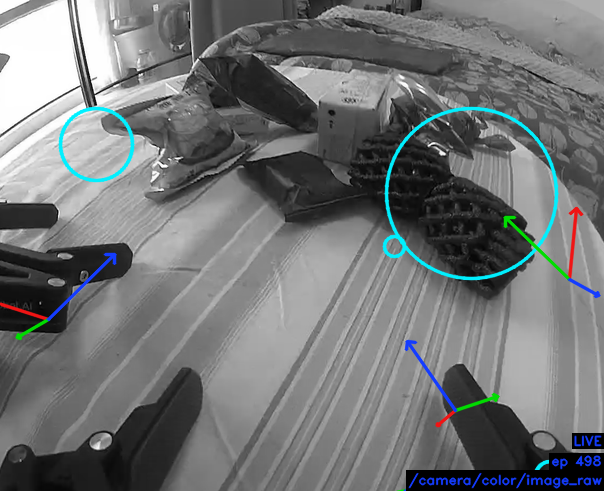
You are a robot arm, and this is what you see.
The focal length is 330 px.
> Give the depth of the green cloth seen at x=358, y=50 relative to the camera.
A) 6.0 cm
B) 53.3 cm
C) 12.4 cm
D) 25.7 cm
B) 53.3 cm
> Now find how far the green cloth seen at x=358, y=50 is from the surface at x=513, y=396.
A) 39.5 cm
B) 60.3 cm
B) 60.3 cm
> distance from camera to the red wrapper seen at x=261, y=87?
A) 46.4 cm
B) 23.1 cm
B) 23.1 cm
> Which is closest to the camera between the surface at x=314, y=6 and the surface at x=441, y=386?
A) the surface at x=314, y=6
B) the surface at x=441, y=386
B) the surface at x=441, y=386
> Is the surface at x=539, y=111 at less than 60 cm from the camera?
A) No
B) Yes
B) Yes
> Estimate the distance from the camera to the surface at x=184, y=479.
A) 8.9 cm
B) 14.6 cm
A) 8.9 cm
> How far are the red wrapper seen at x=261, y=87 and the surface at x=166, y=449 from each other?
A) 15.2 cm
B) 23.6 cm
B) 23.6 cm
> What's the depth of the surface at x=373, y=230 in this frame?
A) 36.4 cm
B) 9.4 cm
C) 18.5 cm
C) 18.5 cm
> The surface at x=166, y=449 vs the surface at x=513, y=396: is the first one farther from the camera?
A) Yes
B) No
B) No
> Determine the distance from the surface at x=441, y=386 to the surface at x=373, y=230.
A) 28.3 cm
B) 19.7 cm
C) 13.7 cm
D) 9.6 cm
D) 9.6 cm
